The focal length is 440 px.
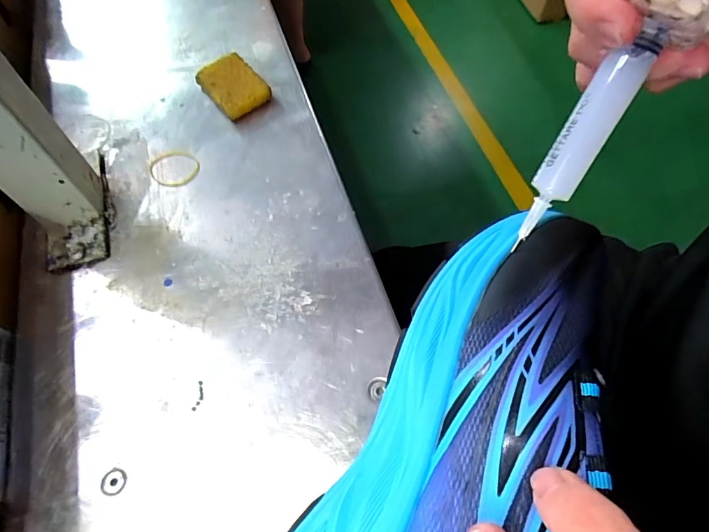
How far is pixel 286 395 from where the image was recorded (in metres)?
0.260

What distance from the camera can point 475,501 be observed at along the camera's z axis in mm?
146

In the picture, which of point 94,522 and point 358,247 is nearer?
point 94,522

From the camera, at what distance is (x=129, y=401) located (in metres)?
0.258

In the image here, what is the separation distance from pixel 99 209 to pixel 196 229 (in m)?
0.071

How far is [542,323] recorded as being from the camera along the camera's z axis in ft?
0.564

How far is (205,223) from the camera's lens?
1.046ft

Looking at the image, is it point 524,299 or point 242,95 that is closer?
point 524,299

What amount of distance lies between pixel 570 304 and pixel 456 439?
71 millimetres

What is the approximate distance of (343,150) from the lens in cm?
118.0

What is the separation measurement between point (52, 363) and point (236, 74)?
260mm

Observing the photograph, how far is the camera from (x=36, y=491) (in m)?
0.240

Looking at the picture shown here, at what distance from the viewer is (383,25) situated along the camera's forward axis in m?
1.415

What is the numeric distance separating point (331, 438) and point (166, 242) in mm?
181

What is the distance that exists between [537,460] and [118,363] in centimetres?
24.2

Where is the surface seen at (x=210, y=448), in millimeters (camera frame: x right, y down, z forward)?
(-81, 103, 248)

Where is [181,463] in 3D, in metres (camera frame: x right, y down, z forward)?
(-0.097, 0.110, 0.244)

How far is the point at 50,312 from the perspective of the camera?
0.291 meters

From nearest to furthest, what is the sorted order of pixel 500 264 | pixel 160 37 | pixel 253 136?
1. pixel 500 264
2. pixel 253 136
3. pixel 160 37

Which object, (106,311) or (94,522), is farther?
(106,311)

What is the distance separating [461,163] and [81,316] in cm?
113.5

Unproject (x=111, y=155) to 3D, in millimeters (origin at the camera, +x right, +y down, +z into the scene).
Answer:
(-195, -89, 351)

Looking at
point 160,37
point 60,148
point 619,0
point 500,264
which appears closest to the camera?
point 619,0
